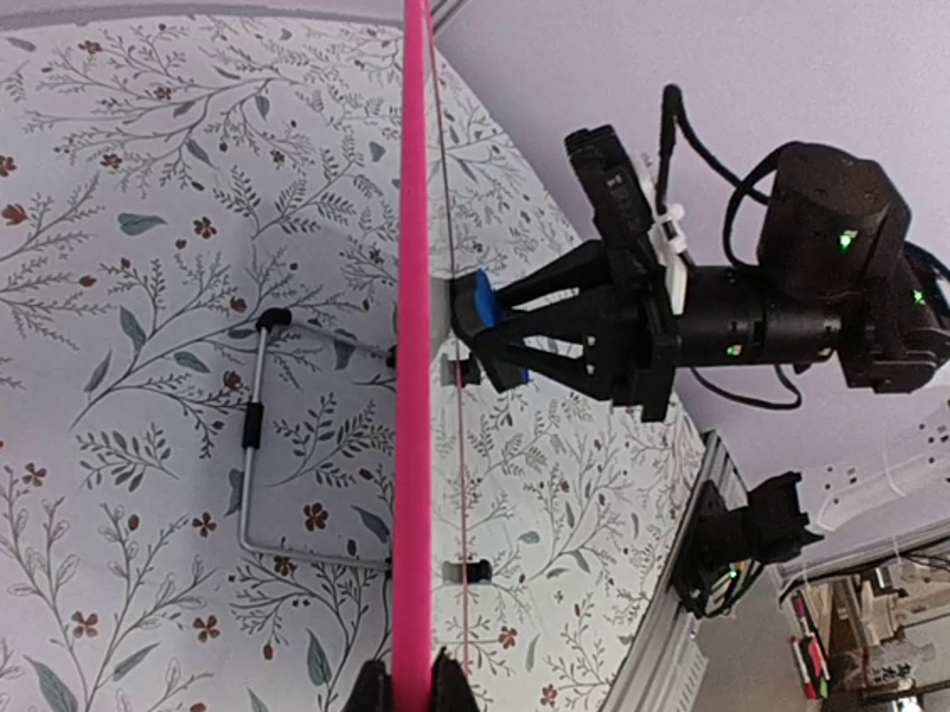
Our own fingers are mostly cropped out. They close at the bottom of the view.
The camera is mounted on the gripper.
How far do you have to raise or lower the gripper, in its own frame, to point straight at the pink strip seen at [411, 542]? 24 mm up
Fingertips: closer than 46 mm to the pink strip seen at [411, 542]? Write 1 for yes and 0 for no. 1
